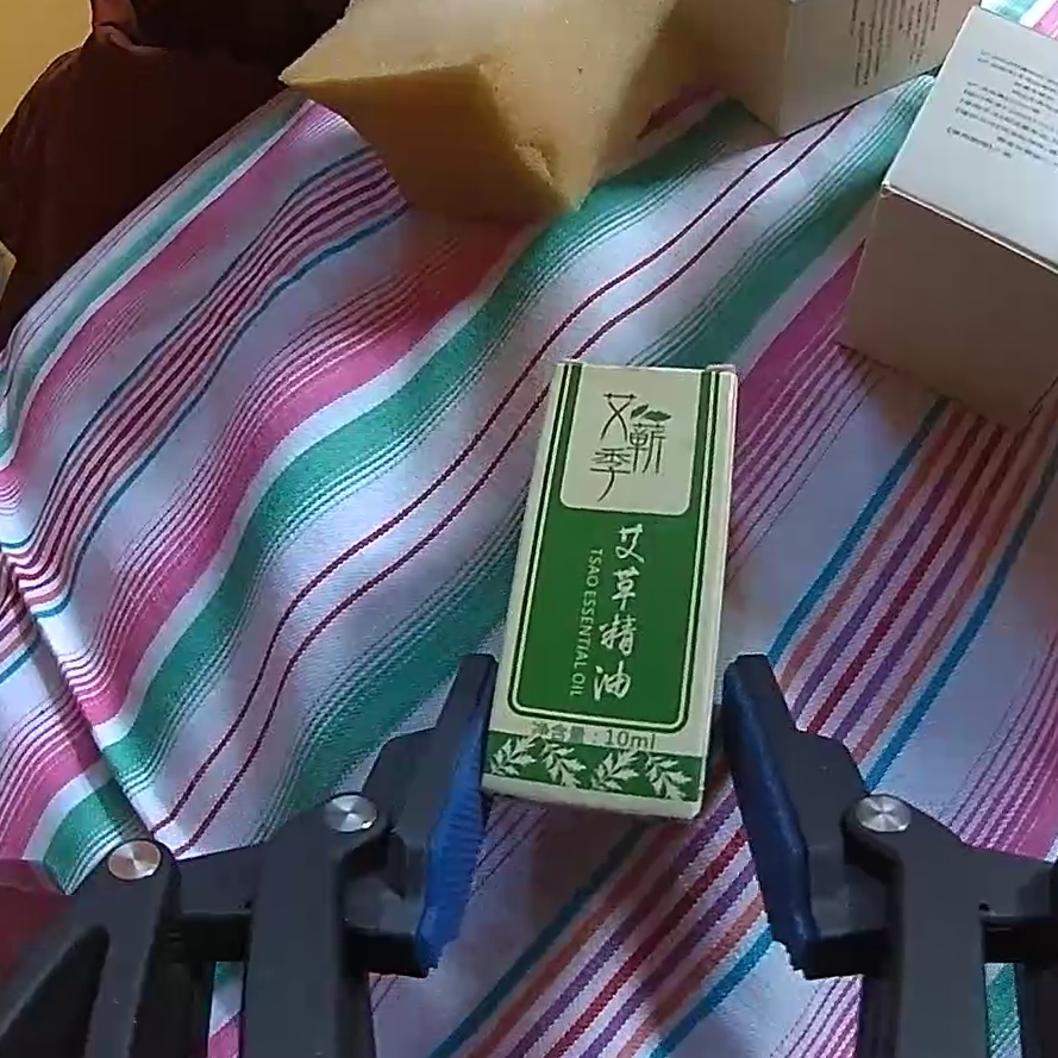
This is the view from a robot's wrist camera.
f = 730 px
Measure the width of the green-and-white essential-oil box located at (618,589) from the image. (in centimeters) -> Approx. 3.1 cm
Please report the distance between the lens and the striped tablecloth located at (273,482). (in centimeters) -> Approx. 15.0 cm
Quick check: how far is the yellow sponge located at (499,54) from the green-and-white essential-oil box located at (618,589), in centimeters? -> Approx. 11.0 cm
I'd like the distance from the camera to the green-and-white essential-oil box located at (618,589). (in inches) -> Approx. 4.1 in
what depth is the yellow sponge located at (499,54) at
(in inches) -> Approx. 5.2 in
